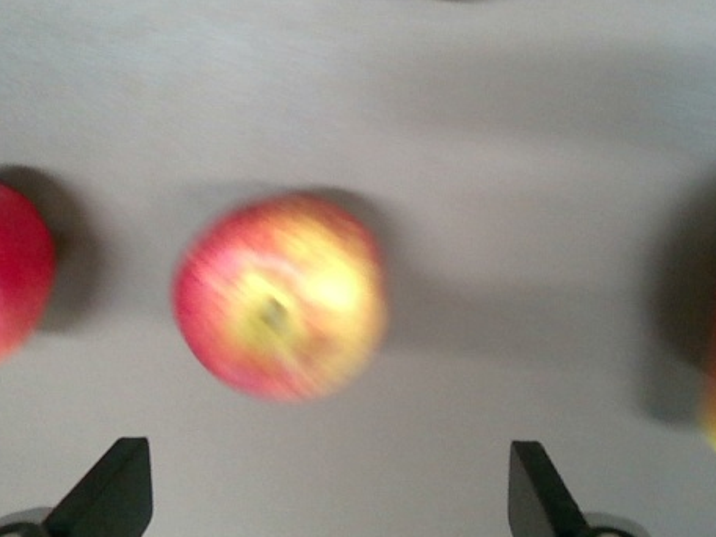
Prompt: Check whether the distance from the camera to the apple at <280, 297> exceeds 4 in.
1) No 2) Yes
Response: 2

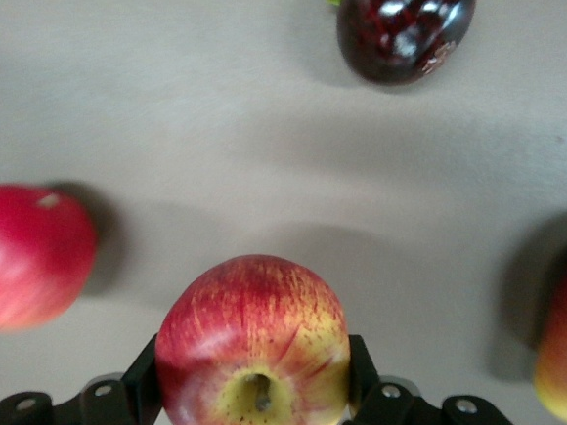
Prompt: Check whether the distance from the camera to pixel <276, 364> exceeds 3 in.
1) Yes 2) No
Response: 1

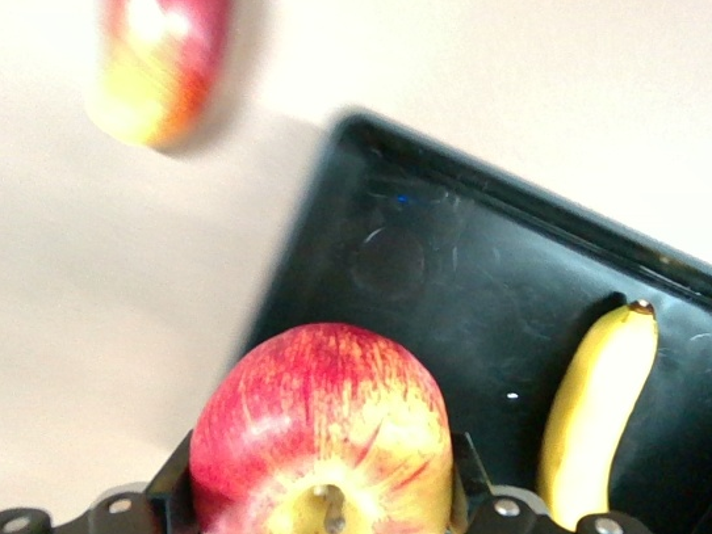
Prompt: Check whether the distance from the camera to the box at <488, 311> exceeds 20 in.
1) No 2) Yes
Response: 1

